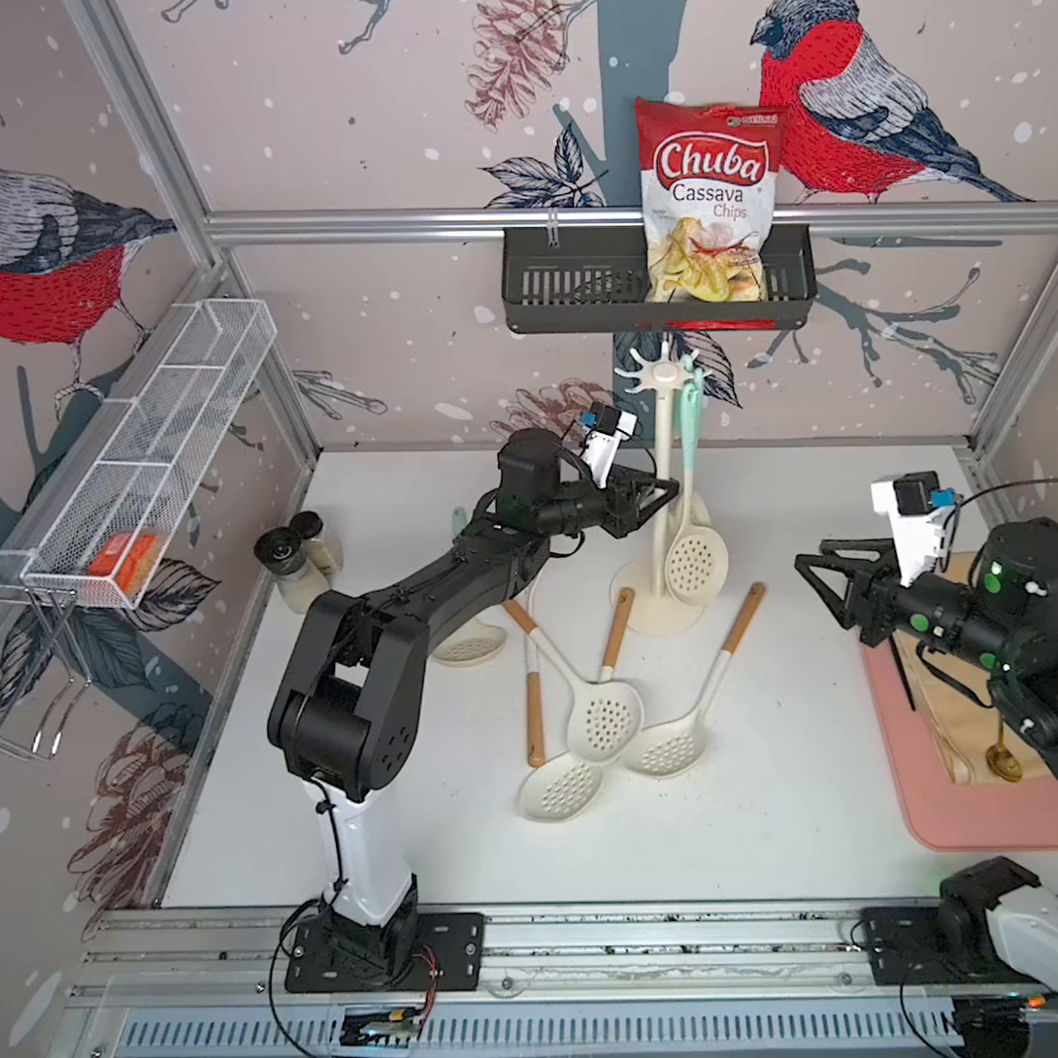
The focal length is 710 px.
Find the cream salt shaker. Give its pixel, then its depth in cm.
(324, 558), 102.7 cm
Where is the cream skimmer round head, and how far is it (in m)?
(568, 786), 0.848 m
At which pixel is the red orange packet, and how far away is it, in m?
(129, 559), 0.668 m
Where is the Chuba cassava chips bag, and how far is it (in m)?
(710, 173), 0.830 m
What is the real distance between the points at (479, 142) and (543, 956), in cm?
96.1
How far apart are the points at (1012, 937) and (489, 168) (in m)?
1.013
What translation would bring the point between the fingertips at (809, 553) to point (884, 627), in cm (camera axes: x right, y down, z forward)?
4.5, 5.9, -7.4
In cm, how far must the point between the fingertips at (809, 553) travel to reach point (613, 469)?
23.6
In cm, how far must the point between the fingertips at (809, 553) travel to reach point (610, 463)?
24.2
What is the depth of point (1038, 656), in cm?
51.9
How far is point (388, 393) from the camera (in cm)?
120.0
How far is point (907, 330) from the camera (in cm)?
114.5
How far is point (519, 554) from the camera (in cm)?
69.9
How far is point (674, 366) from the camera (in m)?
0.746
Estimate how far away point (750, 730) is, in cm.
90.9
